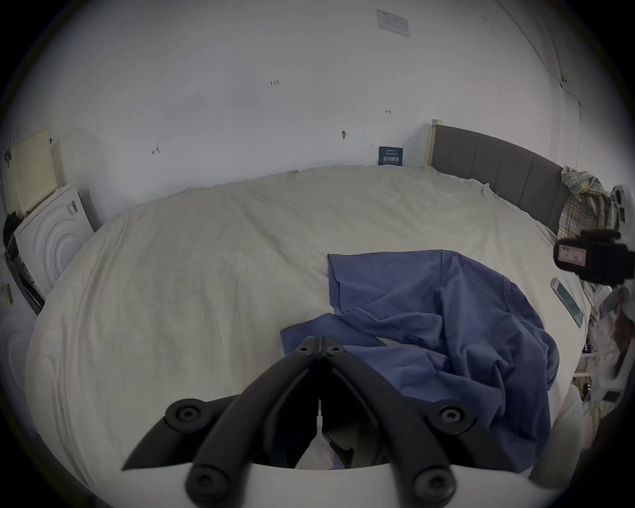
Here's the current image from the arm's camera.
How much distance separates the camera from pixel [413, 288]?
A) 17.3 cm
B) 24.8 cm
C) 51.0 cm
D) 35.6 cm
B) 24.8 cm
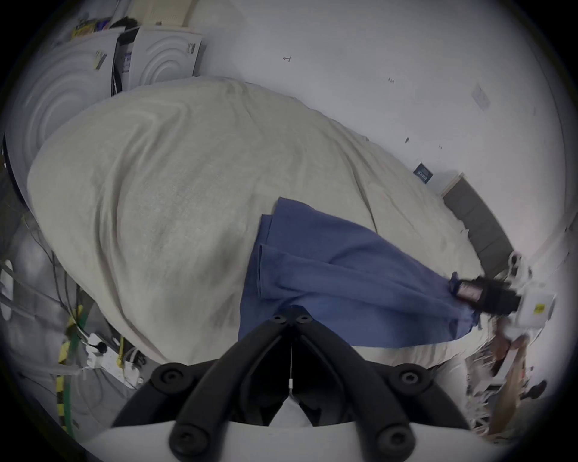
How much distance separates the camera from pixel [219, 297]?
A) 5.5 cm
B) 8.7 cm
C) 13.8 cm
C) 13.8 cm
